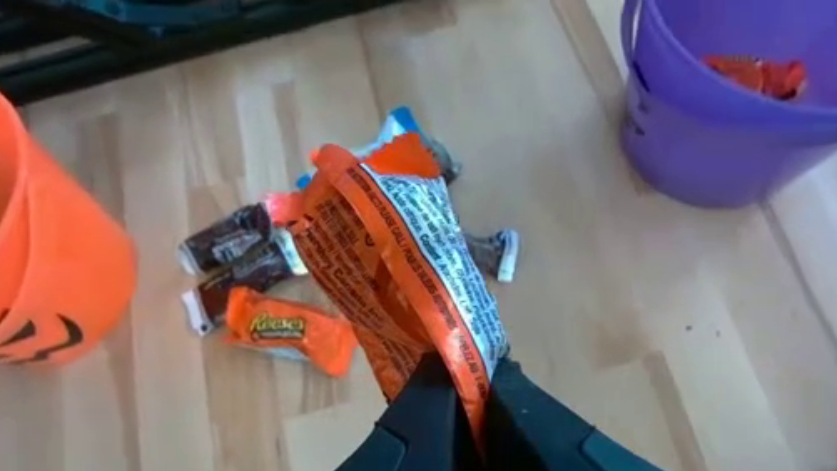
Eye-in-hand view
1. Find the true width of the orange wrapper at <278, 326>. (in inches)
The real-world width of the orange wrapper at <278, 326> is close to 1.3 inches.
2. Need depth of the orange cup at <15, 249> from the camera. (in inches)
The orange cup at <15, 249> lies at roughly 9.5 inches from the camera.
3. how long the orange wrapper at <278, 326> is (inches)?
Lengthwise, the orange wrapper at <278, 326> comes in at around 3.1 inches.
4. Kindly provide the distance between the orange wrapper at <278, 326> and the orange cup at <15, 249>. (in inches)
A string stretched from the orange wrapper at <278, 326> to the orange cup at <15, 249> would measure 5.0 inches.
